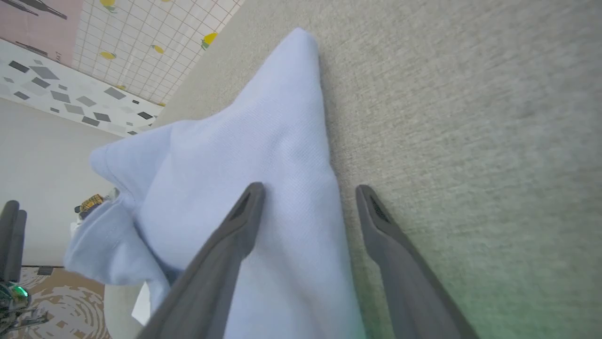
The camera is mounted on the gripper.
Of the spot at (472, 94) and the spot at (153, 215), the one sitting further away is the spot at (153, 215).
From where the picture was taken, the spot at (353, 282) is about 0.099 metres away.
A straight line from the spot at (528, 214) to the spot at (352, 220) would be 0.059 metres long.
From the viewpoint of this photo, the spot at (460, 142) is 0.082 metres away.
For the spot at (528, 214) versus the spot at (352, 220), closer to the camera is the spot at (528, 214).
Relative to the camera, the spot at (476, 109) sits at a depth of 0.081 metres.
